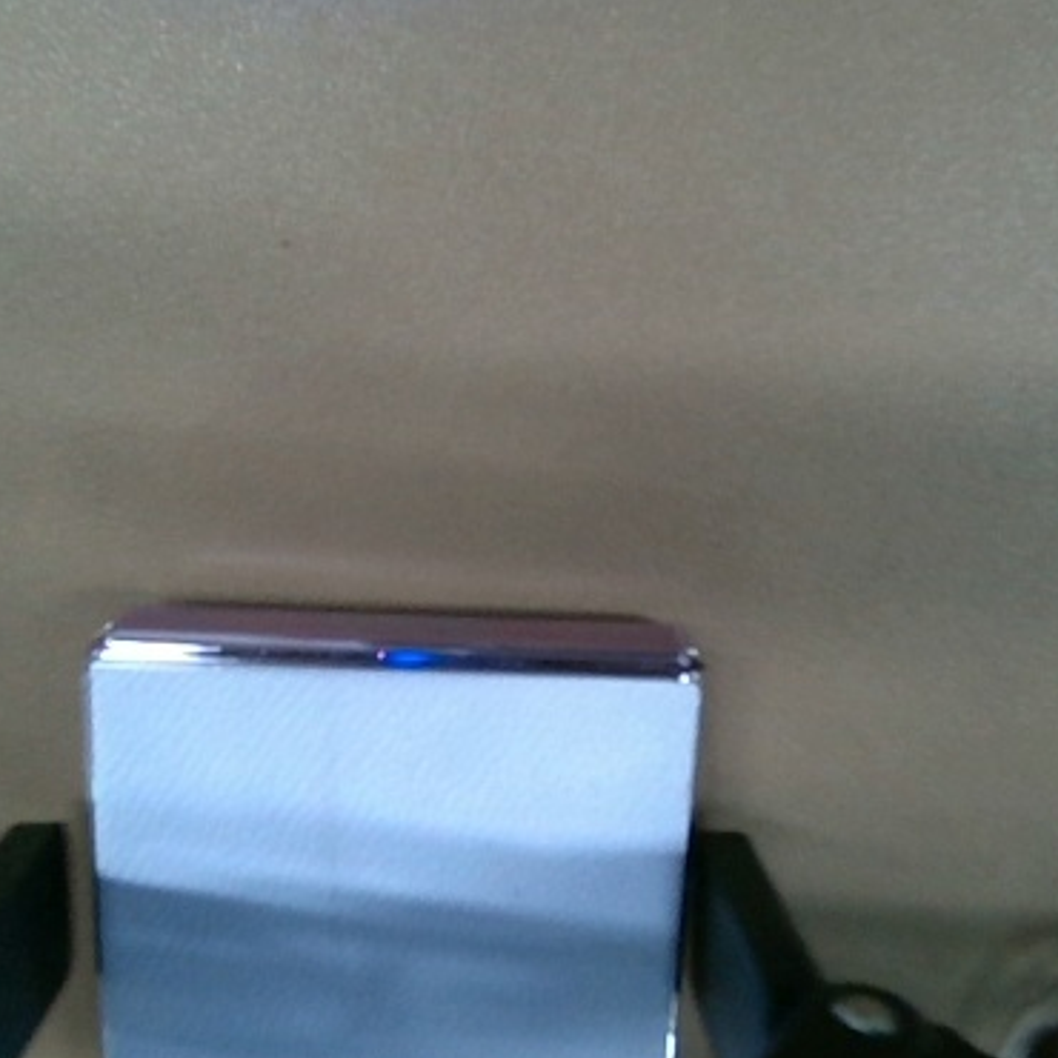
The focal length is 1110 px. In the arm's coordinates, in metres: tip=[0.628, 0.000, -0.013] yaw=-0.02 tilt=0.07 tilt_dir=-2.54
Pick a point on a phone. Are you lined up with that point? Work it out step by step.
Phone: pixel (396, 870)
Going straight down, the gripper lands at: (391, 862)
Offset right in the picture ≈ 0.004 m
Offset up in the picture ≈ 0.013 m
Picture right, in the arm's axes = (cos(yaw), sin(yaw)) = (cos(-0.02), sin(-0.02)) = (1.000, -0.020)
Picture up, in the arm's axes = (-sin(yaw), cos(yaw)) = (0.020, 1.000)
Move = offset right × picture right + offset up × picture up = 0.004 × (1.000, -0.020) + 0.013 × (0.020, 1.000) = (0.004, 0.013) m
Target = tip + move = (0.628, 0.000) + (0.004, 0.013) = (0.632, 0.013) m
Length of the move = √(0.004² + 0.013²) = 0.014 m
Lined up (within 0.02 m)? 0.014 < 0.02, so yes
